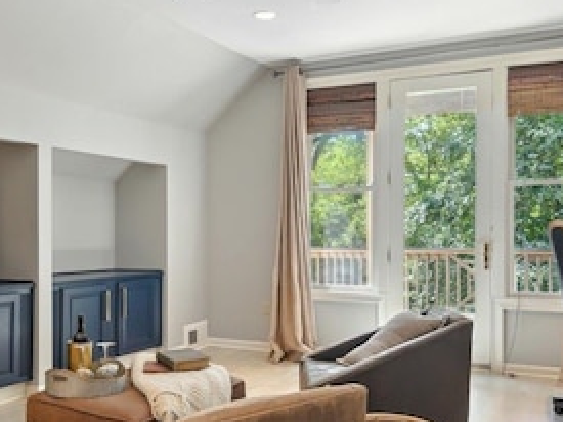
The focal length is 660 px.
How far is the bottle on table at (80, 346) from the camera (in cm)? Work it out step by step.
Edge pixels: (80, 315), (80, 370)
True size: about 25.0 cm
Apparent size = 370 - 315 = 55 px
Distance from the camera = focal length * true size / apparent size = 660 * 25.0 / 55 = 300.0 cm
